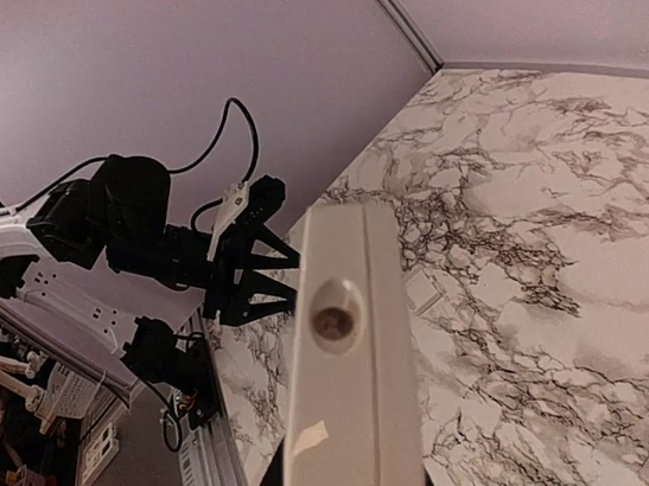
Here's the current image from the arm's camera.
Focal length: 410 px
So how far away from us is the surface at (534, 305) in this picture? Depth: 339 millimetres.
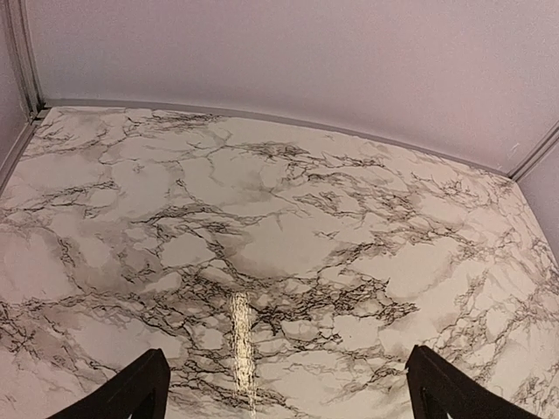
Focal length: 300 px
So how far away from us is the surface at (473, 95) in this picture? Depth: 492 millimetres.
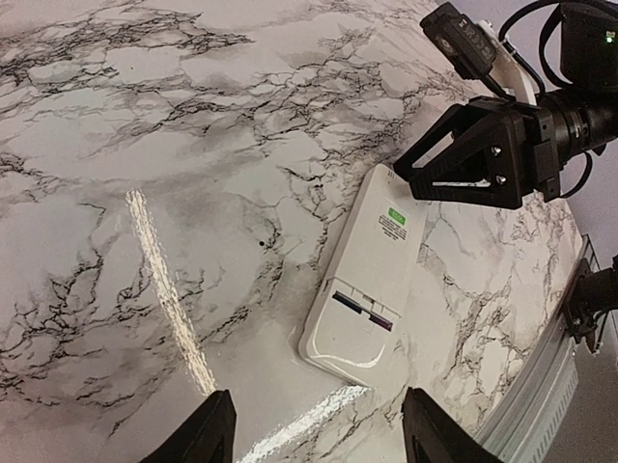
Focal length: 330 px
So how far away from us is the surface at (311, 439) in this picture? Depth: 159 millimetres.
